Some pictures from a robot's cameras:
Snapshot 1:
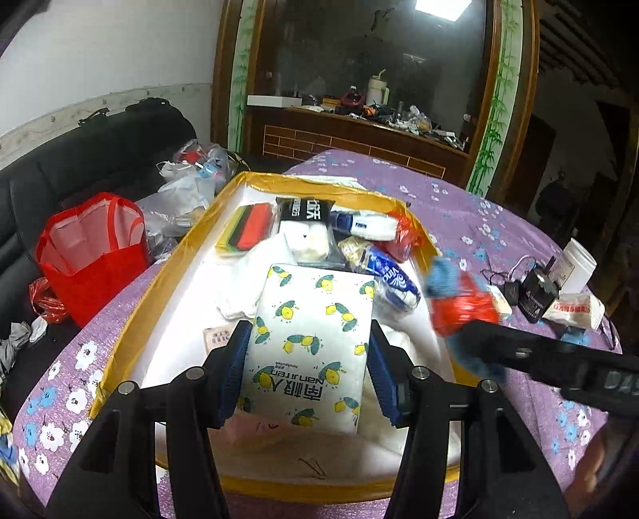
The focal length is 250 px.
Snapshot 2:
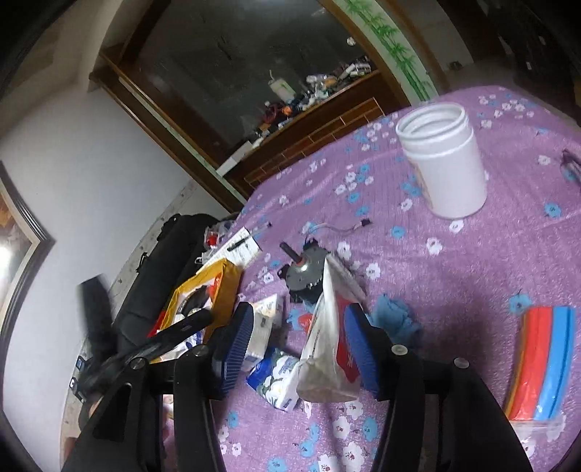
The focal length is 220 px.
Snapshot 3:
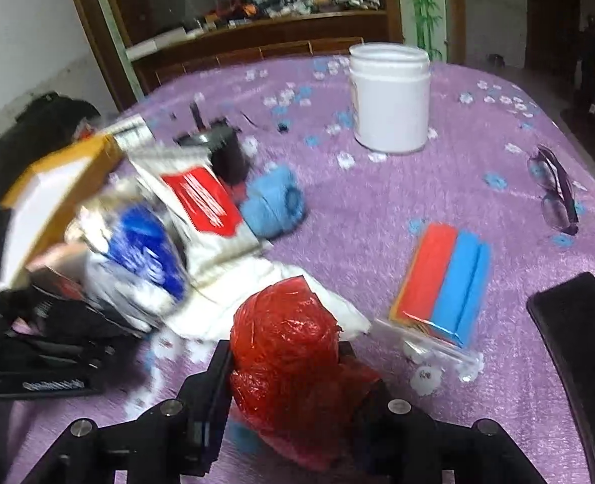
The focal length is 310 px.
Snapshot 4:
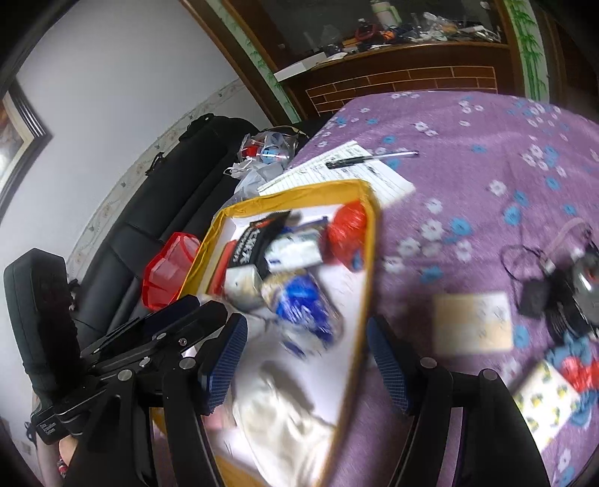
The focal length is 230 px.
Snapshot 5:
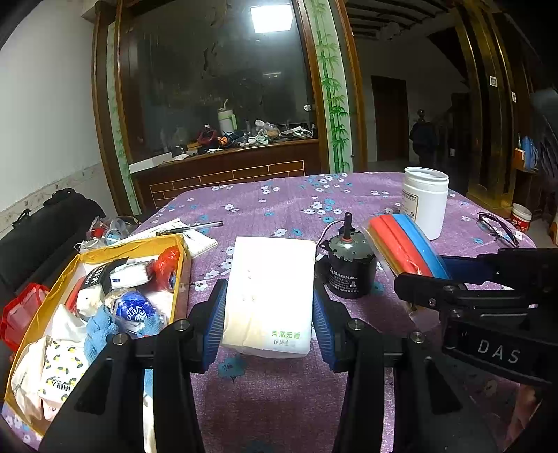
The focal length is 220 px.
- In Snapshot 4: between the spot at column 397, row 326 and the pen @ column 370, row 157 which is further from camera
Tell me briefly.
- Probably the pen @ column 370, row 157.
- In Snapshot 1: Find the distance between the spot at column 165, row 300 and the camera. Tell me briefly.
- Depth: 6.1 in.
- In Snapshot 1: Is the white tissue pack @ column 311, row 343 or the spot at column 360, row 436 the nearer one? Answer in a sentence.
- It looks like the white tissue pack @ column 311, row 343 is nearer.
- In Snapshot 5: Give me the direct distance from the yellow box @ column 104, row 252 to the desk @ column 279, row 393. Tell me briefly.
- Approximately 13.5 in.
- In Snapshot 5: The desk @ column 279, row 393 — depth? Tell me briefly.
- Roughly 5.3 in from the viewpoint.
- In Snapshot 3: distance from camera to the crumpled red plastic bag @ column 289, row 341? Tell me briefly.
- Somewhere near 3.8 in.
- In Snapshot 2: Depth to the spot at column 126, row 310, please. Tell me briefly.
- About 39.8 in.
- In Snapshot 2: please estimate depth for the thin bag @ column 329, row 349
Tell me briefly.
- 5.8 in or so.
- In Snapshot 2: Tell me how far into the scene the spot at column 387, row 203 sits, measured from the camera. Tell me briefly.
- 11.7 in, roughly.
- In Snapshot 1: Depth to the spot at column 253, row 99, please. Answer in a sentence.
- I'd say 42.6 in.
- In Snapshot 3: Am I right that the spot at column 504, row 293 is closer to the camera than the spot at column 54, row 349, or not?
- No
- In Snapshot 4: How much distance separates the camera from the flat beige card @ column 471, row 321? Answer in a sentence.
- It's about 5.2 in away.
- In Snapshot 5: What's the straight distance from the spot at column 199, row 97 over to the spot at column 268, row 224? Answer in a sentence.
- It's about 47.3 in.
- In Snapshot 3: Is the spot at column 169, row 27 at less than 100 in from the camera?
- Yes
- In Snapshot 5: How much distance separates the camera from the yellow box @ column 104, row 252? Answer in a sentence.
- The depth is 11.5 in.
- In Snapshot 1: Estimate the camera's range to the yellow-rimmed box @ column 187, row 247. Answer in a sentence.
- It's about 7.3 in away.
